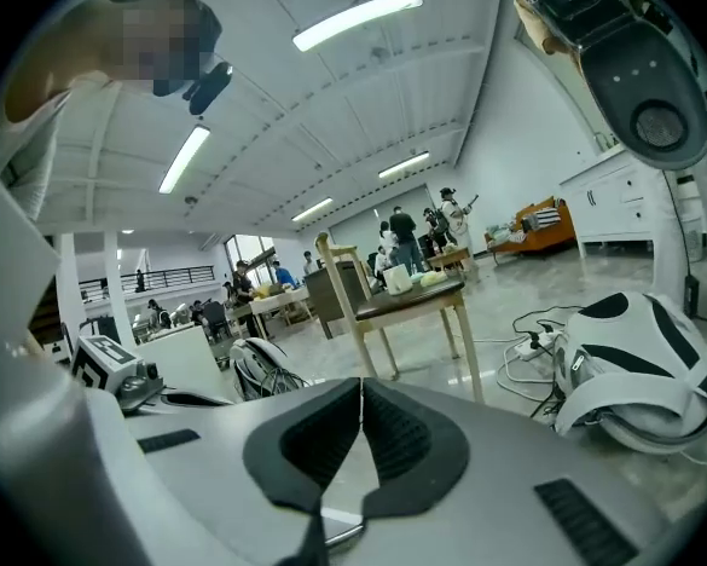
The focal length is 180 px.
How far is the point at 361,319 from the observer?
525 millimetres

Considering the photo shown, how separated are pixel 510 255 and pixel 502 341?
3.109 metres

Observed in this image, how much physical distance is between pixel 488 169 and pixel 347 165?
9.781 feet

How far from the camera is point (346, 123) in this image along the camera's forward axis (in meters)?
2.403

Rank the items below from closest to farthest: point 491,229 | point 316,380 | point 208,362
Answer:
point 208,362, point 316,380, point 491,229

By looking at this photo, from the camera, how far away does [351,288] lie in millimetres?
1905

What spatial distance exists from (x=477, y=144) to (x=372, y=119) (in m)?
2.264

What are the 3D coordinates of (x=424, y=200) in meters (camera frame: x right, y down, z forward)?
(1.863, -2.195, 4.388)

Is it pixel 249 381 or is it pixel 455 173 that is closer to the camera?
pixel 249 381

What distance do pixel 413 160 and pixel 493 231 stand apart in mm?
2209

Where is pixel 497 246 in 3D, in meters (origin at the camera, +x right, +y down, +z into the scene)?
(2.521, -0.662, 2.670)

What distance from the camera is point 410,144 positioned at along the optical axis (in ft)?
10.415

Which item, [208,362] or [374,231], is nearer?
[208,362]

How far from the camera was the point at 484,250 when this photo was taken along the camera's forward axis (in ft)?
13.924

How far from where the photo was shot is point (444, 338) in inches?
40.57

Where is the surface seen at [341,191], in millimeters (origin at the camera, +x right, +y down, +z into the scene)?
(-325, -2369, 4468)

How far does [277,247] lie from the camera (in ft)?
16.228

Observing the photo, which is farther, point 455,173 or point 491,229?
point 455,173

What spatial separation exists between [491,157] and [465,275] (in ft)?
7.928

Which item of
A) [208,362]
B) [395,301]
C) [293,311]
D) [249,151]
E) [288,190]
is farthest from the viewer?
[293,311]

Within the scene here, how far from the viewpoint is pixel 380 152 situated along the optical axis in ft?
11.134

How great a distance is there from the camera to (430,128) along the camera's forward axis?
293.0 centimetres

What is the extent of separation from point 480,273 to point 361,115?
3.057 meters
